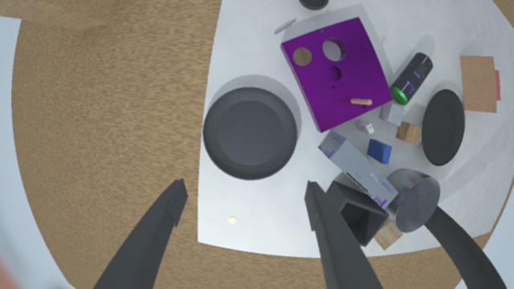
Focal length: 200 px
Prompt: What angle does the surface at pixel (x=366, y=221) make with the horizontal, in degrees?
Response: around 90°

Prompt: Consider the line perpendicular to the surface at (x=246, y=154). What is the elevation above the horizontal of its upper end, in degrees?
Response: around 90°

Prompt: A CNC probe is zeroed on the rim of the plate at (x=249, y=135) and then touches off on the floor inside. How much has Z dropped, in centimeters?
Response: around 2 centimetres

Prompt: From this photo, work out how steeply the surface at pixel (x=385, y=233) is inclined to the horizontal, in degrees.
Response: around 0°

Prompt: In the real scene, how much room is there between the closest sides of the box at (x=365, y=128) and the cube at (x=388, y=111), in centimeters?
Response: around 5 centimetres

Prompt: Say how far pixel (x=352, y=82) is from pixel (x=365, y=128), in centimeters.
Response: around 9 centimetres

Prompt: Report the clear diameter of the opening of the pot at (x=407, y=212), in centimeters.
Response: around 14 centimetres

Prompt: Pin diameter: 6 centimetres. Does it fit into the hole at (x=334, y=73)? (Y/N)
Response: N

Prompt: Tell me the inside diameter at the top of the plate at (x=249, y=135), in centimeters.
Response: around 18 centimetres

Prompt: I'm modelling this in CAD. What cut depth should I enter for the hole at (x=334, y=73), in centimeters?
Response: around 2 centimetres

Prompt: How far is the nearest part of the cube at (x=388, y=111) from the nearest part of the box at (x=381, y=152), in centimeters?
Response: around 5 centimetres

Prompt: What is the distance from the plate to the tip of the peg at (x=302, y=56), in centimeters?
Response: around 1 centimetre

